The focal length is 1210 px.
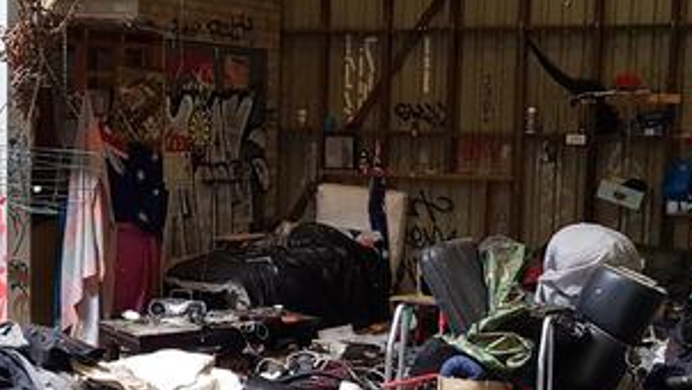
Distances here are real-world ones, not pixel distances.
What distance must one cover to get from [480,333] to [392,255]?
7.16m

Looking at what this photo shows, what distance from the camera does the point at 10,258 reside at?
316 inches

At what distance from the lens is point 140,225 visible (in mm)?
10194

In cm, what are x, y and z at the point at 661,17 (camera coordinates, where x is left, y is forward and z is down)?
(-315, 1262, -178)

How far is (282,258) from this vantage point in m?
11.0

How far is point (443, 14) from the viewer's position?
13.7 meters

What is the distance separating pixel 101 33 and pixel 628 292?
6.17 meters

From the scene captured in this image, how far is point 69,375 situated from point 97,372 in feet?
0.78

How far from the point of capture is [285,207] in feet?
47.1

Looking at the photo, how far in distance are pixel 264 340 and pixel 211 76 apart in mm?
3815

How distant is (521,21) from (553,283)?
7.16m

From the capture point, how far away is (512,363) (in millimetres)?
5401

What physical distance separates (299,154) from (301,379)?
671 centimetres

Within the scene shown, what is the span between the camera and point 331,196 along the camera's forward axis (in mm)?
13430

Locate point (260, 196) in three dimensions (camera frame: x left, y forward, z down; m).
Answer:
(0.99, 13.86, 0.01)

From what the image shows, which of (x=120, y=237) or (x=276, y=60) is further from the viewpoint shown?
(x=276, y=60)

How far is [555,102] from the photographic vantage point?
13.1m

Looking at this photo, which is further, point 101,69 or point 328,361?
point 101,69

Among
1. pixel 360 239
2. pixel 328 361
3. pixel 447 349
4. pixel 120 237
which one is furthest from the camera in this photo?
pixel 360 239

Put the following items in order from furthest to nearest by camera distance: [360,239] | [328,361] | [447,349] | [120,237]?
[360,239] > [120,237] > [328,361] > [447,349]

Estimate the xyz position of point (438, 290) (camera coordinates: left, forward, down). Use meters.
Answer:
(-0.47, 6.18, 0.48)

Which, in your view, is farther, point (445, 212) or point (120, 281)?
point (445, 212)

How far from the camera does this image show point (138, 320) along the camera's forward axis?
934 centimetres
